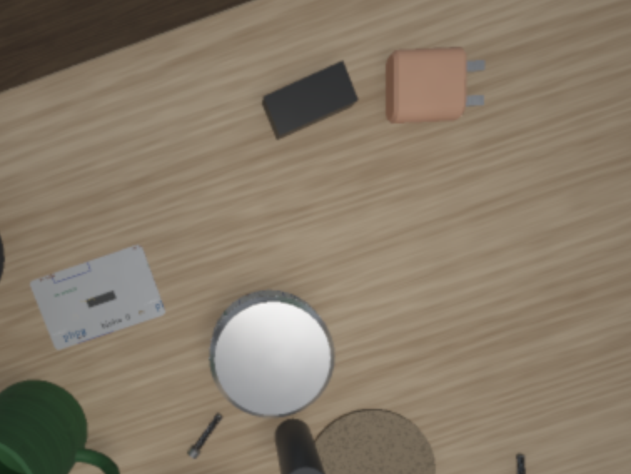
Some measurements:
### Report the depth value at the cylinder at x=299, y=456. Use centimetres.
31.1

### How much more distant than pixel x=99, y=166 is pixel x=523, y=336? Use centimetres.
5.4

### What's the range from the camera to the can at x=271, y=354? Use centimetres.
33.0

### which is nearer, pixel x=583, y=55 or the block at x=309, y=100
block at x=309, y=100

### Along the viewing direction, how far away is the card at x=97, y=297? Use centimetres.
34.3

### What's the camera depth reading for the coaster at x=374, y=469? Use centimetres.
37.8

